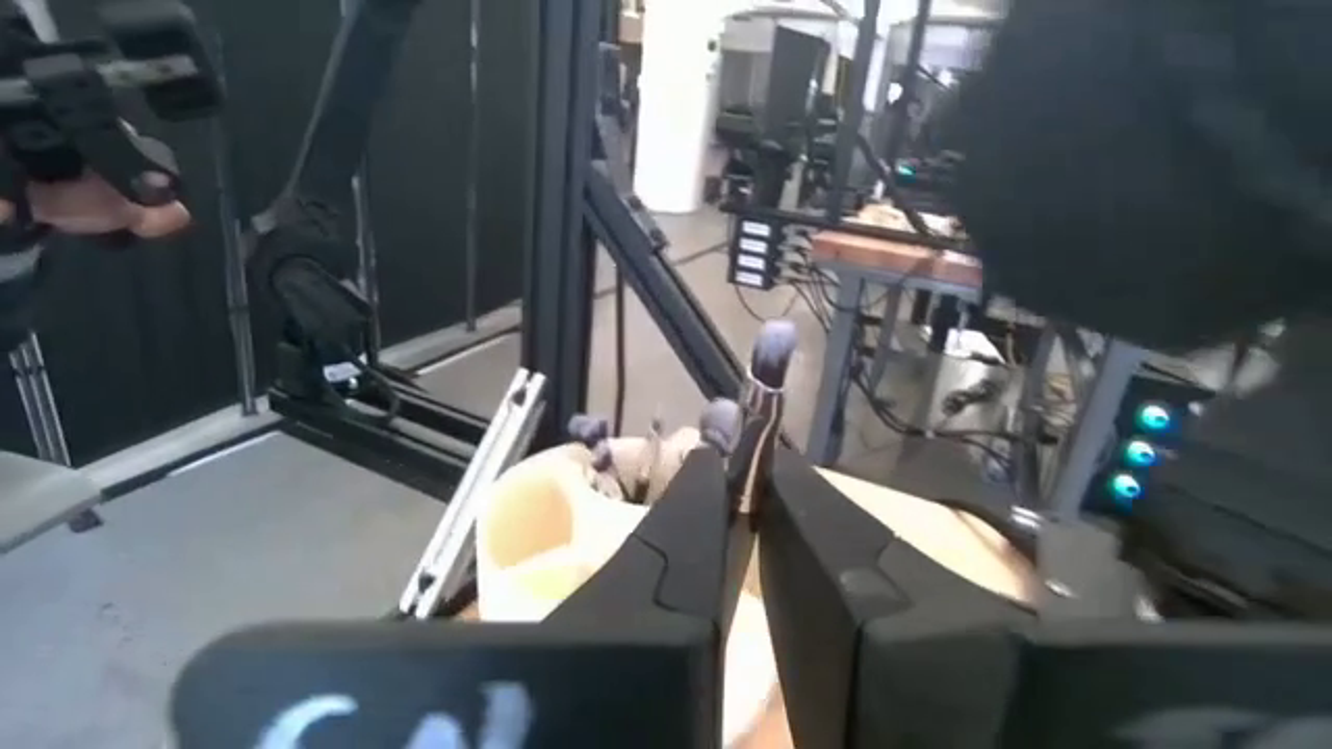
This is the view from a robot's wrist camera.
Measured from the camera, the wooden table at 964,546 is 48 cm away.
